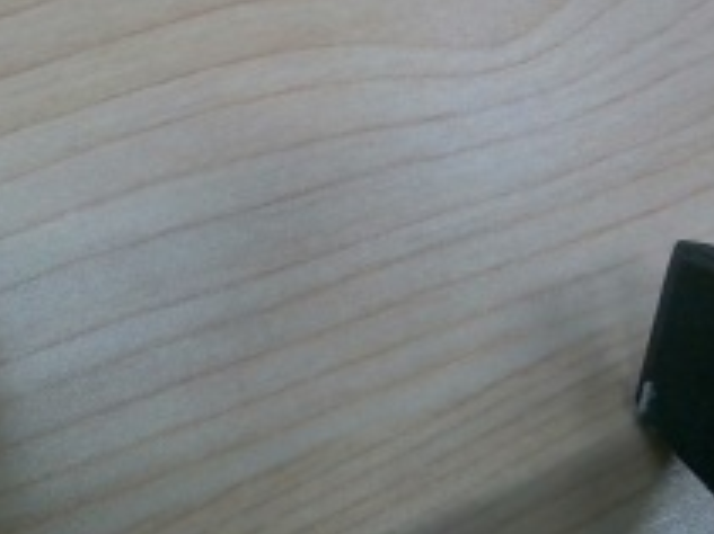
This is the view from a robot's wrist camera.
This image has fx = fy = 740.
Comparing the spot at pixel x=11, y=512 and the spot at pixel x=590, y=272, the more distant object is the spot at pixel x=590, y=272.
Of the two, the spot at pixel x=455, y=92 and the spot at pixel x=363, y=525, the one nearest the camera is the spot at pixel x=363, y=525.
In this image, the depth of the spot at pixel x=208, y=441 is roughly 96 mm.
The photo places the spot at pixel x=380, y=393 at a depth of 102 mm.
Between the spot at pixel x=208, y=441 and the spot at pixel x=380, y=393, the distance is 24 mm.
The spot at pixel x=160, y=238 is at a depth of 105 mm.
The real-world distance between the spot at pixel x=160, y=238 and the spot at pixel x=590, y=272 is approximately 63 mm.
